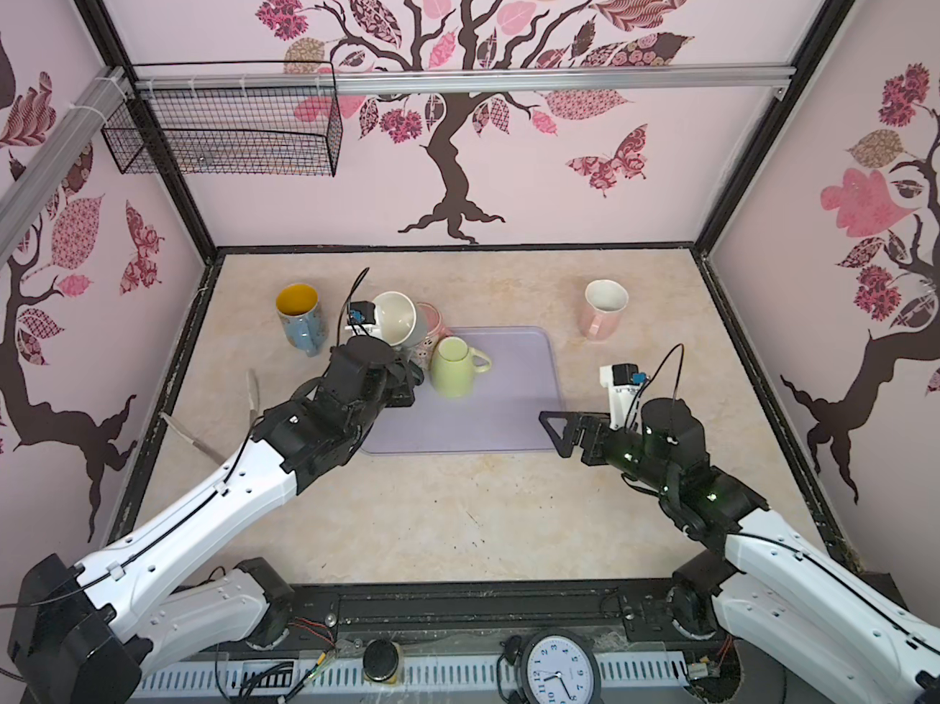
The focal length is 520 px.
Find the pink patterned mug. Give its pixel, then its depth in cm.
(600, 314), 98.7 cm
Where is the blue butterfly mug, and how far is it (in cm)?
(303, 320), 98.4 cm
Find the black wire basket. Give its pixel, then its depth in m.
(234, 118), 0.964 m
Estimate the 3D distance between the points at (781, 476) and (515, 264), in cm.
64.4
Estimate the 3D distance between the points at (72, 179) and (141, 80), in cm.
23.3
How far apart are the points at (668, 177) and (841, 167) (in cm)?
34.6
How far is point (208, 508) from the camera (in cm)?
46.6
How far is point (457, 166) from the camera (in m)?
1.125
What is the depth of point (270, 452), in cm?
51.6
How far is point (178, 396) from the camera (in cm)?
100.3
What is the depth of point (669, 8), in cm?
86.8
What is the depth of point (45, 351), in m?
0.762
